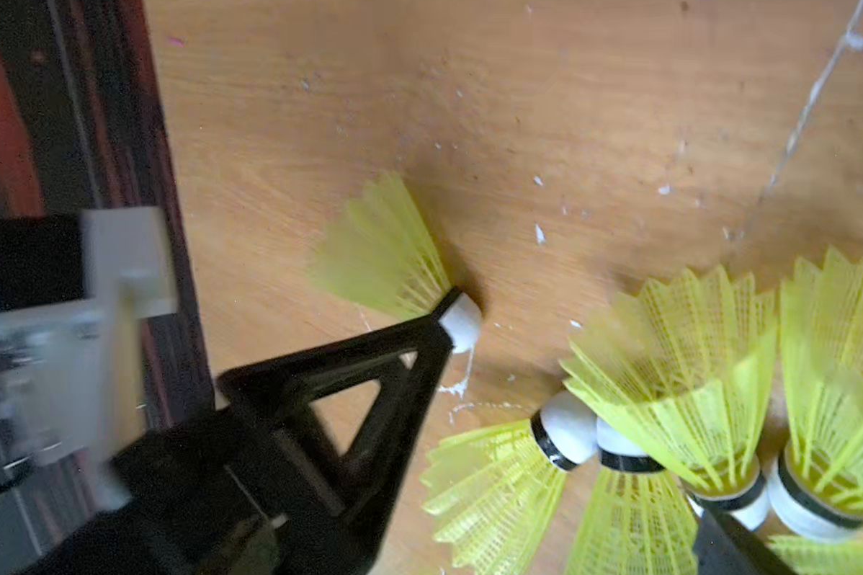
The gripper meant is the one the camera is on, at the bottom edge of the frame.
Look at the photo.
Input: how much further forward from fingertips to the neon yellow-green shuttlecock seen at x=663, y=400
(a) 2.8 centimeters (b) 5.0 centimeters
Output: b
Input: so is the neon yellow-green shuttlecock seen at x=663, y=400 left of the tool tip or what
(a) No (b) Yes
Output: a
